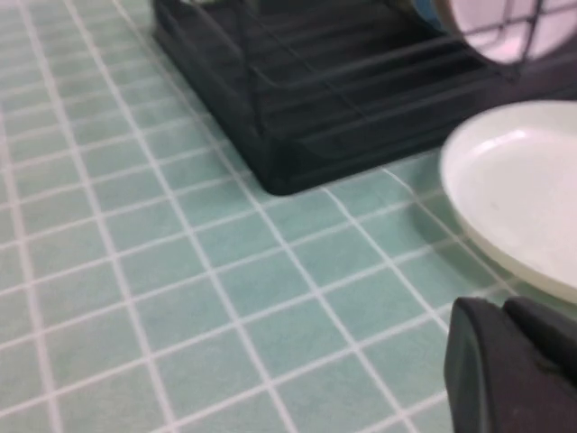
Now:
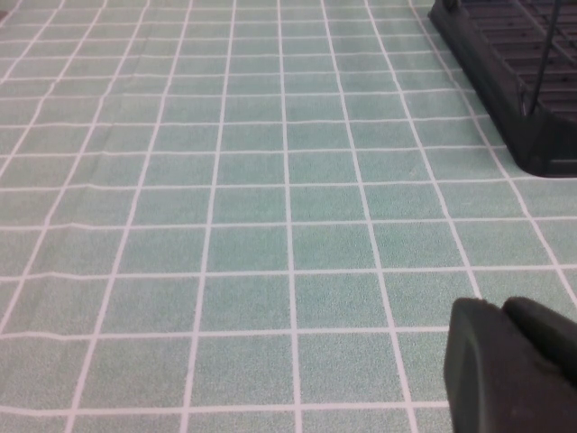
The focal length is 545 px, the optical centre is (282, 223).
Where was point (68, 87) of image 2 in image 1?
out of view
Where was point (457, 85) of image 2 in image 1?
[193, 111]
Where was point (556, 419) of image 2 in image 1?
on the gripper
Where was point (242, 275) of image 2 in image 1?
out of view
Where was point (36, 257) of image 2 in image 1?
out of view
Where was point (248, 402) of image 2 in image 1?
out of view
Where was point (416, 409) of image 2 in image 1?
out of view
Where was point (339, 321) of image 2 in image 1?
out of view
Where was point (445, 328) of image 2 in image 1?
[226, 403]
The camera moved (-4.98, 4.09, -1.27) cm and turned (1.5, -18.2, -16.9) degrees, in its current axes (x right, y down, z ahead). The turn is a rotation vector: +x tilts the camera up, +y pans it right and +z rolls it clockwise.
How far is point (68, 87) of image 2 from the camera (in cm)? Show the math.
In image 1: out of view, so can't triangulate
Depth ≈ 49.4 cm
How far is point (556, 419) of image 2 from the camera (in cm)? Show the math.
In image 1: it moves with the camera, so can't triangulate
Depth ≈ 6.7 cm
